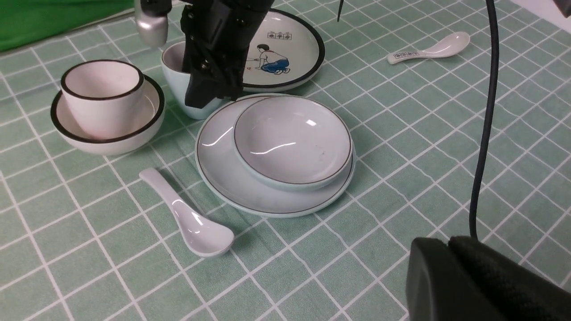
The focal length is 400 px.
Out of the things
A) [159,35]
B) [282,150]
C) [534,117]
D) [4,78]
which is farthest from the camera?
[534,117]

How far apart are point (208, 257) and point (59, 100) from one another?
236 mm

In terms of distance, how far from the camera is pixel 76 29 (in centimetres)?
58.2

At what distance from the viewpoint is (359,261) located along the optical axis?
399 mm

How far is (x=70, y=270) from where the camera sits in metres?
0.367

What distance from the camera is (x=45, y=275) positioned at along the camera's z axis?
14.29 inches

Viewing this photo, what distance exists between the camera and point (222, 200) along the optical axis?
0.428 m

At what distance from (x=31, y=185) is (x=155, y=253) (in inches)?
6.15

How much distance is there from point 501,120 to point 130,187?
18.91 inches

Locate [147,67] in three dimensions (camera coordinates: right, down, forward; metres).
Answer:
(-0.189, -0.134, 0.550)

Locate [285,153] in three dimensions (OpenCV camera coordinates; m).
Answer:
(-0.001, -0.014, 0.469)

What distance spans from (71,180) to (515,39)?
69.8 cm

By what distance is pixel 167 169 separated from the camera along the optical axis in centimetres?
44.7

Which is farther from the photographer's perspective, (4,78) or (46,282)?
(4,78)

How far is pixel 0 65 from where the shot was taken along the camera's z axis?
522mm

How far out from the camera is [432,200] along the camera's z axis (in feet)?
1.495

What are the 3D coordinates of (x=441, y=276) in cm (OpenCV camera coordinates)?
(3.6, 2.6, 9.5)

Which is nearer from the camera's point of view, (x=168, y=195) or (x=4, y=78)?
(x=168, y=195)

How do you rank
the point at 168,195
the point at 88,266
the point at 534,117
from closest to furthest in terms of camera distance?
the point at 88,266 → the point at 168,195 → the point at 534,117

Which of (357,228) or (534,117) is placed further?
(534,117)

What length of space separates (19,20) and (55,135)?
0.199 metres

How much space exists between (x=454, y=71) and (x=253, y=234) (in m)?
0.412

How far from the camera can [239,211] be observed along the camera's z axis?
0.422 m
